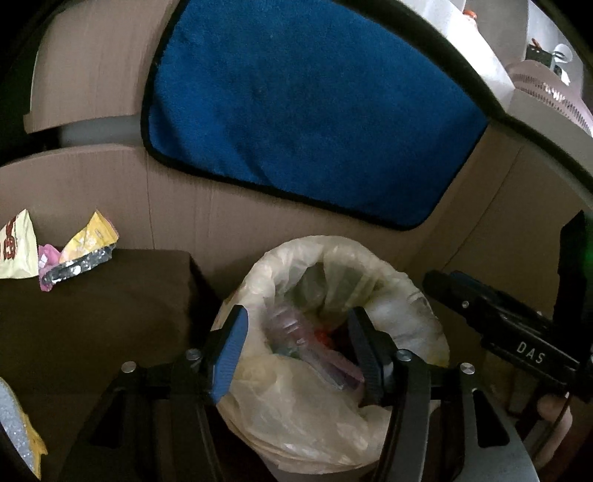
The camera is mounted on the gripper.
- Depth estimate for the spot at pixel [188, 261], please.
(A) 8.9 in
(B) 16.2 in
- A
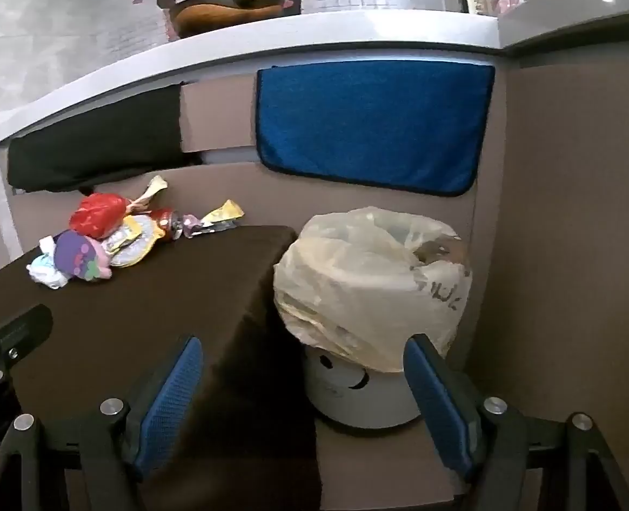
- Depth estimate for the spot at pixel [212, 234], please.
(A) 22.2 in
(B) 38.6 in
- A
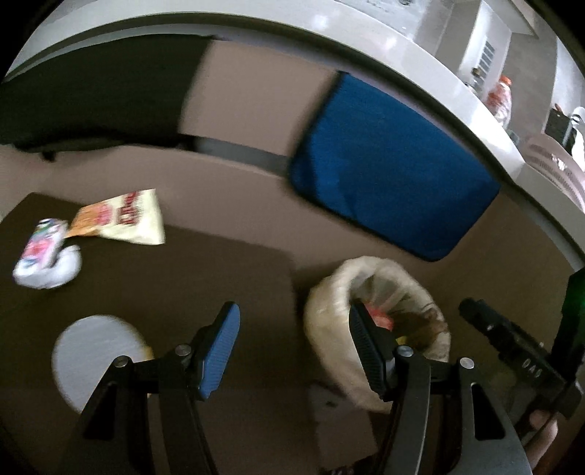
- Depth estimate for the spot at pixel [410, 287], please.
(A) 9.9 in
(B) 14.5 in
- B
